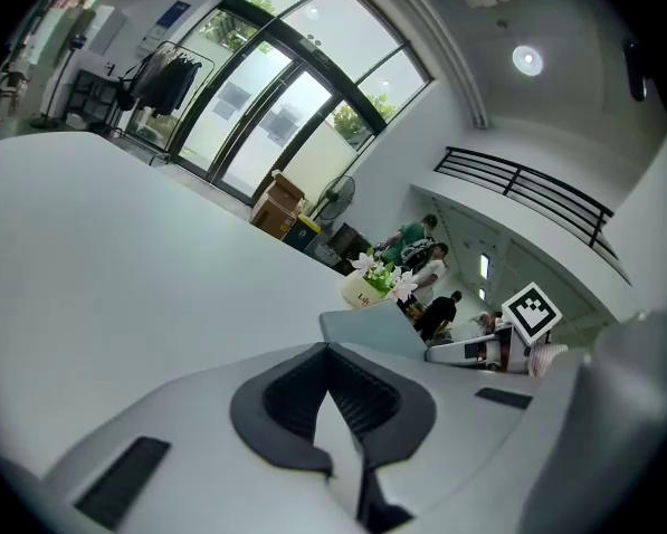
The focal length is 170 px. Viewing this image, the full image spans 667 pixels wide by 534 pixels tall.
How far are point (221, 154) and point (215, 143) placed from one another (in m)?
0.205

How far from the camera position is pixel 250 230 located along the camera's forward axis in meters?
0.383

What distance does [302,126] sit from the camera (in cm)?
212.4

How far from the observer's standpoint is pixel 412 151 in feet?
8.700

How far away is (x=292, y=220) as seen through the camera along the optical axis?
2168 mm

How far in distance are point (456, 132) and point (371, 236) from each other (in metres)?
3.072

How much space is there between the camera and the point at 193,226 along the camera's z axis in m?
0.241

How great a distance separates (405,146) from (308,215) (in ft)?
7.213

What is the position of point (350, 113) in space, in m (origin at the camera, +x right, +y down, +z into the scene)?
(0.303, -2.546, 2.209)

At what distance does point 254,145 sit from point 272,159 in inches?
13.55

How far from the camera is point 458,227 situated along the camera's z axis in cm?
348.1

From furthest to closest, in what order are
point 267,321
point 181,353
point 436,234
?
point 436,234
point 267,321
point 181,353

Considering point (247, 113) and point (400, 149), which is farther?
point (400, 149)

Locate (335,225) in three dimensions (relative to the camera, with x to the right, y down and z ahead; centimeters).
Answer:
(4.3, -76.3, 301.5)

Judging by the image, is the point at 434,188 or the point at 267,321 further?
the point at 434,188

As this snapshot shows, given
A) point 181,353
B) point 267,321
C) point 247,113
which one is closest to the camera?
point 181,353

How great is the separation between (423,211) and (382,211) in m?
1.204

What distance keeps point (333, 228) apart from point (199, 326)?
2988mm

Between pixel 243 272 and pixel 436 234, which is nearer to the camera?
pixel 243 272

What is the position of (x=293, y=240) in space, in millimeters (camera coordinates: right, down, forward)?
(-560, -366, 2295)

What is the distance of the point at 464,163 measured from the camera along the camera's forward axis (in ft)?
8.221

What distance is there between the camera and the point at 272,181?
2.462 m

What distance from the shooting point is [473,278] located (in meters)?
5.122
